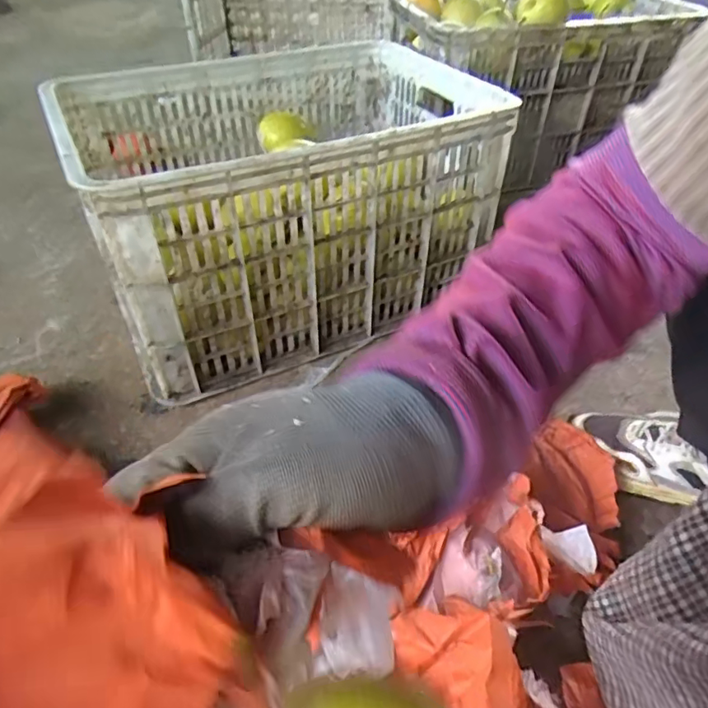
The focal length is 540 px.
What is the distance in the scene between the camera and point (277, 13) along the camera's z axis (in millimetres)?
1251

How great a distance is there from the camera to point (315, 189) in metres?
0.58

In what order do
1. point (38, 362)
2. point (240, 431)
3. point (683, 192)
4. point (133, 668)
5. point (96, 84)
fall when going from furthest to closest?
1. point (38, 362)
2. point (96, 84)
3. point (683, 192)
4. point (240, 431)
5. point (133, 668)

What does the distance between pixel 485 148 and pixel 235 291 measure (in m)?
0.36

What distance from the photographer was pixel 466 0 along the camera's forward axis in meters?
0.96

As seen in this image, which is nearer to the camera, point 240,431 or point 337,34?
point 240,431

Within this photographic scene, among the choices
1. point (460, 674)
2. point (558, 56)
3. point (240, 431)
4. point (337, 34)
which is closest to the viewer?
point (240, 431)

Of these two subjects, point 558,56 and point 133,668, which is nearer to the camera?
point 133,668

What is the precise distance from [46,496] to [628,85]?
1.18 m

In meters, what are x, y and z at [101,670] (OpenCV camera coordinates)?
(-0.066, 0.082, 0.139)

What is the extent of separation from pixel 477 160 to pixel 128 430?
55.1 centimetres

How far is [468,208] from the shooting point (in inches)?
28.42

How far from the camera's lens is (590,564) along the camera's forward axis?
50.2 centimetres

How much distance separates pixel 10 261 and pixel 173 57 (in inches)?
36.65

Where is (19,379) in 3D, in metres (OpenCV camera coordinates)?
(-0.384, 0.030, 0.614)

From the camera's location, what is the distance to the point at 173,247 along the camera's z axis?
1.780 ft

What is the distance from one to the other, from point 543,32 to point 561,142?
22.1 centimetres

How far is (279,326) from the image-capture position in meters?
0.69

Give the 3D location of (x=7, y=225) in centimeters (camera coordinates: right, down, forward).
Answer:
(-60.4, -22.3, 93.3)

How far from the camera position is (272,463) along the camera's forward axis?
161 millimetres

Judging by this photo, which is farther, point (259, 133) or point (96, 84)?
point (259, 133)

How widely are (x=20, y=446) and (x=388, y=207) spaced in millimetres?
579

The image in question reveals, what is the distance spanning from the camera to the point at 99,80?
2.072ft
